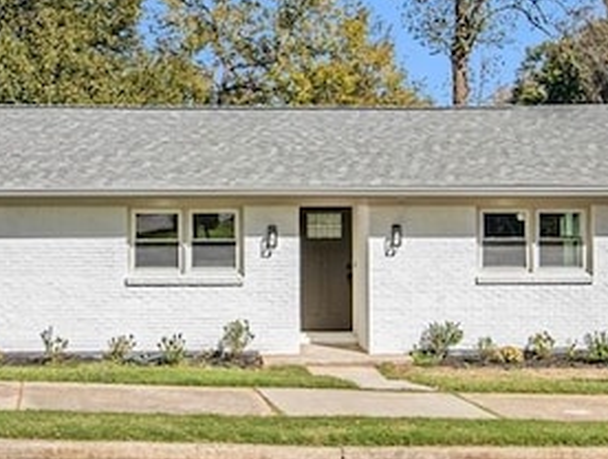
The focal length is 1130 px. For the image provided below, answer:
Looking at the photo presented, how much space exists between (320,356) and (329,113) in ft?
18.1

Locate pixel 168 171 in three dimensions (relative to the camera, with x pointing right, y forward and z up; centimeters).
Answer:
(-207, 1714, 89)

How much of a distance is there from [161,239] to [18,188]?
2278 mm

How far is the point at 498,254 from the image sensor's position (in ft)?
58.4

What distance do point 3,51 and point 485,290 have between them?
15506 millimetres

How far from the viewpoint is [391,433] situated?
10.2 metres

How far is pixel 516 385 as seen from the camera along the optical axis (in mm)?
13999

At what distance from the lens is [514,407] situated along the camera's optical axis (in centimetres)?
1244

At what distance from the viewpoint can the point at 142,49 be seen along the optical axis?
113 ft

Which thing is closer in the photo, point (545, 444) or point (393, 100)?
point (545, 444)

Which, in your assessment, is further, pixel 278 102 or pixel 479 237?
pixel 278 102

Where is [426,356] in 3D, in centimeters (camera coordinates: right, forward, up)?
(179, 1700, -186)

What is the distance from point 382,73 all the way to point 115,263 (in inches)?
880

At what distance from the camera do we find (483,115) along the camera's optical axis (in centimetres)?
2080

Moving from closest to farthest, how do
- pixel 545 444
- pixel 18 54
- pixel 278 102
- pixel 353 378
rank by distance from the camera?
pixel 545 444, pixel 353 378, pixel 18 54, pixel 278 102

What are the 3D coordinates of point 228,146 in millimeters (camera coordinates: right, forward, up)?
(-1243, 18402, 1349)

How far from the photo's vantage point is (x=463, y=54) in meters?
33.5

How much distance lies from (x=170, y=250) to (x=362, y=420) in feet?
22.4

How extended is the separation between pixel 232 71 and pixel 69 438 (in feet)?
95.7

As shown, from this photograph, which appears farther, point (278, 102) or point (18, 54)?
point (278, 102)

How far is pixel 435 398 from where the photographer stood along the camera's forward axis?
12928 millimetres

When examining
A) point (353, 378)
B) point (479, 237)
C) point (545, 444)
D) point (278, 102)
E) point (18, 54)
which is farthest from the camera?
point (278, 102)

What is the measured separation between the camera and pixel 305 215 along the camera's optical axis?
18655 millimetres
